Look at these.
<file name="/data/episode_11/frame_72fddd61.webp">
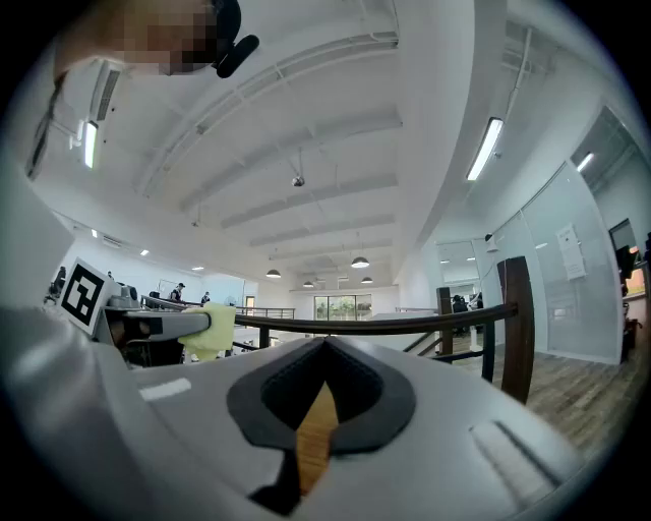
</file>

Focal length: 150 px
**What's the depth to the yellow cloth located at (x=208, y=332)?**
0.5 feet

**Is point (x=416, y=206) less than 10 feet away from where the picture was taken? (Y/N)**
Y

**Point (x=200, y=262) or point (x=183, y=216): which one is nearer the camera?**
point (x=183, y=216)

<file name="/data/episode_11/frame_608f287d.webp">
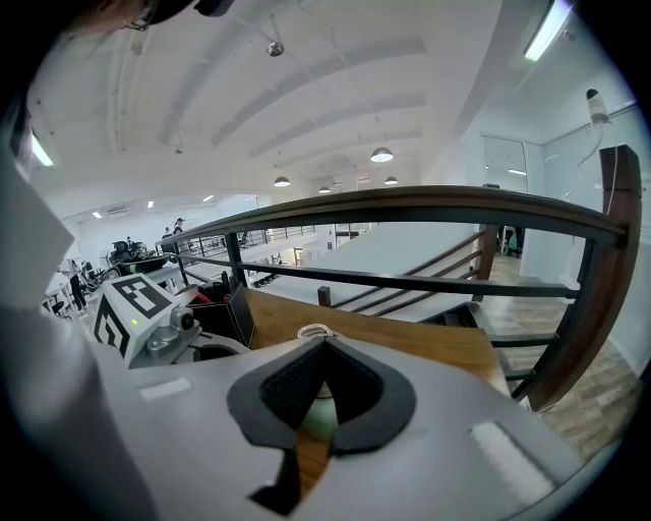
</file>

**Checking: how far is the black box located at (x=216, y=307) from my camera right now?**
0.7 feet

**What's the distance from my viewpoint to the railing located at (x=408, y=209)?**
1.0 feet

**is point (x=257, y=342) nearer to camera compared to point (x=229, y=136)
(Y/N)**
Y

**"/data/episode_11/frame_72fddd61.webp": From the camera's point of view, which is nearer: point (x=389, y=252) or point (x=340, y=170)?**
point (x=340, y=170)

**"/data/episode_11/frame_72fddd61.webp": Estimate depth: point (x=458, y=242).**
9.3 feet

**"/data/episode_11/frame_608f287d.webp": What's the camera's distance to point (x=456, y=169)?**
6.9 feet

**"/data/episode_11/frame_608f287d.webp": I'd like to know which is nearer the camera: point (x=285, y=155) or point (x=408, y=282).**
point (x=408, y=282)

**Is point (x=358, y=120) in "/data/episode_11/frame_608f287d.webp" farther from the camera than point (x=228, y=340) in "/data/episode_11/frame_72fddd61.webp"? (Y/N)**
Y

